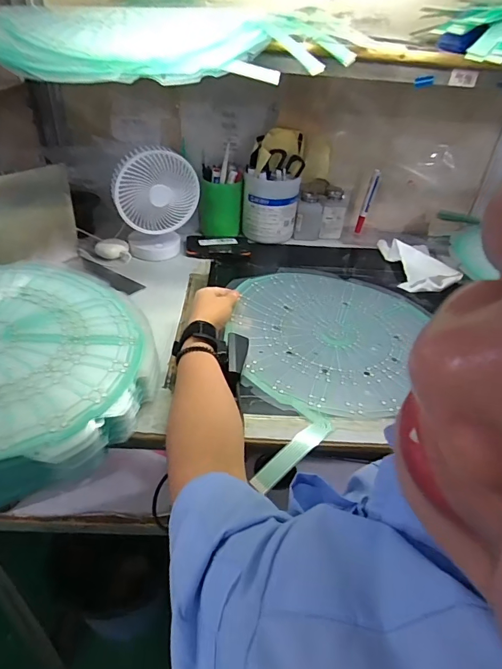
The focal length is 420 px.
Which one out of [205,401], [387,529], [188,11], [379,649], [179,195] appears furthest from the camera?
[179,195]

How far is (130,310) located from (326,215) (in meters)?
0.516

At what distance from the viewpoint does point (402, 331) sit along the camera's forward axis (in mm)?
660

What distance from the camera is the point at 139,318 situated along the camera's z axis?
56.4 centimetres

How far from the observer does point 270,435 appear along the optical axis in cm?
48.3

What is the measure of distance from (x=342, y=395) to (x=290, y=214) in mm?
472

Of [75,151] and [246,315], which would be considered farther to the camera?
[75,151]

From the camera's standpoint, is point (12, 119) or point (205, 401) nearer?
point (205, 401)

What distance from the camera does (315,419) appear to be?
0.505 meters

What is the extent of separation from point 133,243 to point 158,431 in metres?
0.452

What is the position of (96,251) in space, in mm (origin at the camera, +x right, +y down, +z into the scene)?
(-290, -156, 784)

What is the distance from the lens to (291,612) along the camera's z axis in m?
0.179

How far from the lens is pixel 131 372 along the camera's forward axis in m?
0.479

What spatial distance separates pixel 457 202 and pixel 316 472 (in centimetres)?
75.3

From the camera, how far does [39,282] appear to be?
57.7 centimetres

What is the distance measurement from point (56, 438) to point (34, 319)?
191 mm

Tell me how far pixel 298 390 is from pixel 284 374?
0.035 meters

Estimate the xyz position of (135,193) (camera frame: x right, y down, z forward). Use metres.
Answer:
(-0.197, -0.240, 0.711)

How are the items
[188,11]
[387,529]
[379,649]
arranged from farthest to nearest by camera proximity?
[188,11]
[387,529]
[379,649]

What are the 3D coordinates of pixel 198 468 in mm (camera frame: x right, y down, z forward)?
(-47, 120, 375)

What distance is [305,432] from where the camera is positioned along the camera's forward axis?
0.487 m

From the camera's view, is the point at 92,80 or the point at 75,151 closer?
the point at 92,80

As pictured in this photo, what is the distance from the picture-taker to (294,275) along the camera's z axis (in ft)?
2.514
